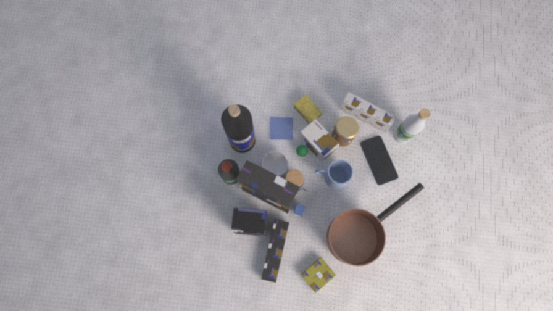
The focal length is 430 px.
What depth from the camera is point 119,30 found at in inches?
60.44

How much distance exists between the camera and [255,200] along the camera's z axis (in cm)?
139.8

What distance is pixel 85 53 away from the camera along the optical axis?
151.4 centimetres

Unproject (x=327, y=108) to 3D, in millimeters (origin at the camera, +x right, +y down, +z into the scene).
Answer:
(175, -160, 1471)

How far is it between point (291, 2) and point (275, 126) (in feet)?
1.557

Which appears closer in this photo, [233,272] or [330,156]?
[233,272]

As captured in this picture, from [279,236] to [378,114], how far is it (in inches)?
19.79

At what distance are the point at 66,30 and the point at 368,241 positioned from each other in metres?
1.279

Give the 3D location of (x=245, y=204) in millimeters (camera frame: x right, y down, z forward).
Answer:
(-101, 160, 1395)

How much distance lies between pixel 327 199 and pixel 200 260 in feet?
1.472

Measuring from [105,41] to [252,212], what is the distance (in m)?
0.840

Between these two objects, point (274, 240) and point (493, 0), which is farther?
point (493, 0)

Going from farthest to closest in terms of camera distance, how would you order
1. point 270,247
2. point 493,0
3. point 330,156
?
point 493,0 → point 330,156 → point 270,247

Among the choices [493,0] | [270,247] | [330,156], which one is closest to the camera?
[270,247]

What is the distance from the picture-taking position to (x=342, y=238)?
1367 mm

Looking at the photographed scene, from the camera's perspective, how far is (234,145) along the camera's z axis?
4.418ft

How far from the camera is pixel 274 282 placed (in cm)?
130.6

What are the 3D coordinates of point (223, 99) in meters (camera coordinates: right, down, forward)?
(-0.182, -0.192, 1.477)

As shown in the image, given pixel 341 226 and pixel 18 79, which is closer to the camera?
pixel 341 226

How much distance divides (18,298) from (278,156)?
0.922 meters

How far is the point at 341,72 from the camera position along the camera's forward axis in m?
1.502

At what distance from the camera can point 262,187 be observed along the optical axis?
3.900ft

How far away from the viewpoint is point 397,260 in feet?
4.449
